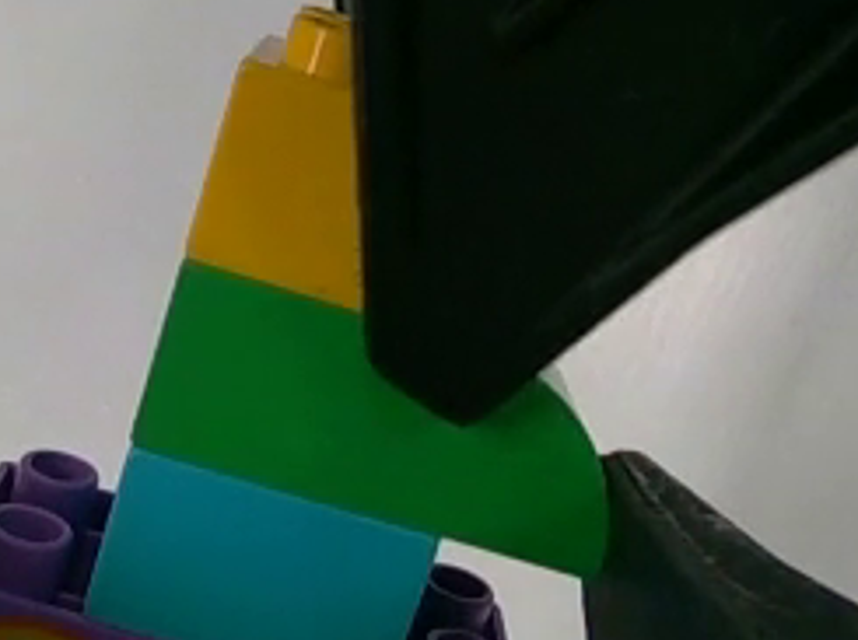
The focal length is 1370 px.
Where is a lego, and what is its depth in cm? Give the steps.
Location: (264, 393)
Edges: (155, 352), (604, 488)
Size in the image = √((604 - 155)² + (488 - 352)²) = 469 px
True size ≈ 4.4 cm
Distance = focal length · true size / size in the image = 1370 · 4.4 / 469 = 12.9 cm
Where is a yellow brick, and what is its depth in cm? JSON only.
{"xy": [281, 218], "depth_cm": 12.2}
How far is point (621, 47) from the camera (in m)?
0.097
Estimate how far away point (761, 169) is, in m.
0.102
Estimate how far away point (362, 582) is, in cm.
13.1
